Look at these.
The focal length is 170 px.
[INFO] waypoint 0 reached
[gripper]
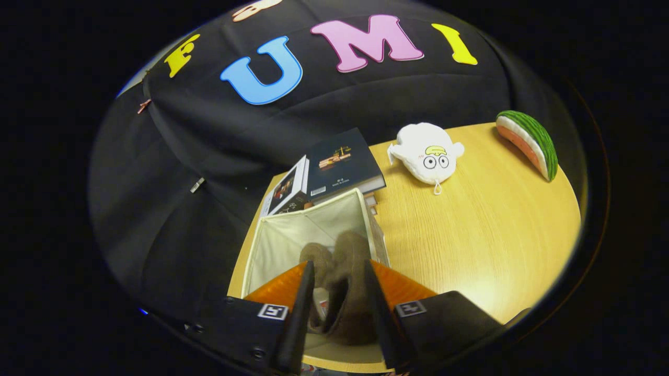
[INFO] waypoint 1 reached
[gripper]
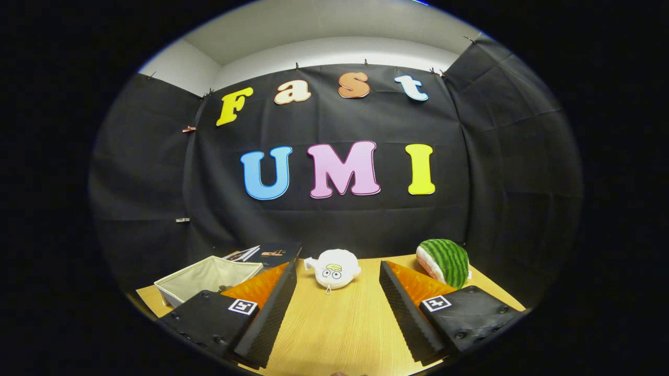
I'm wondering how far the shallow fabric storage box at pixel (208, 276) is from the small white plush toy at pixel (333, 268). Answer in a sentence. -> The segment joining the small white plush toy at pixel (333, 268) and the shallow fabric storage box at pixel (208, 276) has a length of 0.393 m.
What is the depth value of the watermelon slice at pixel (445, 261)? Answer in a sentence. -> As far as I can tell, the watermelon slice at pixel (445, 261) is 0.382 m from the camera.
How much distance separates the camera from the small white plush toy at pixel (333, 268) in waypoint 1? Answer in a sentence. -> The depth of the small white plush toy at pixel (333, 268) in waypoint 1 is 0.484 m.
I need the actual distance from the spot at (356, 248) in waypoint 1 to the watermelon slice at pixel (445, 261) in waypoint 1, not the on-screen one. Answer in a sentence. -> distance from the spot at (356, 248) in waypoint 1 to the watermelon slice at pixel (445, 261) in waypoint 1 is roughly 0.521 m
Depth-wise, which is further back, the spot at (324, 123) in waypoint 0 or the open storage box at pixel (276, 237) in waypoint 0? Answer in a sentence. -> For the spot at (324, 123) in waypoint 0 versus the open storage box at pixel (276, 237) in waypoint 0, the deeper object is the spot at (324, 123) in waypoint 0.
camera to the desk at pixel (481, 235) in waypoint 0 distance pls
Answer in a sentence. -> The range from the camera to the desk at pixel (481, 235) in waypoint 0 is 0.250 m.
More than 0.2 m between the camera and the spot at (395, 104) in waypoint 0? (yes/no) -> Yes
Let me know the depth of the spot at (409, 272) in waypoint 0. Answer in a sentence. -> The depth at the spot at (409, 272) in waypoint 0 is 0.275 m.
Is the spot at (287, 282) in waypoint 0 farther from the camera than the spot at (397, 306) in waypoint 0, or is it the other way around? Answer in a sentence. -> Of the spot at (287, 282) in waypoint 0 and the spot at (397, 306) in waypoint 0, the camera is farther from the spot at (287, 282) in waypoint 0.
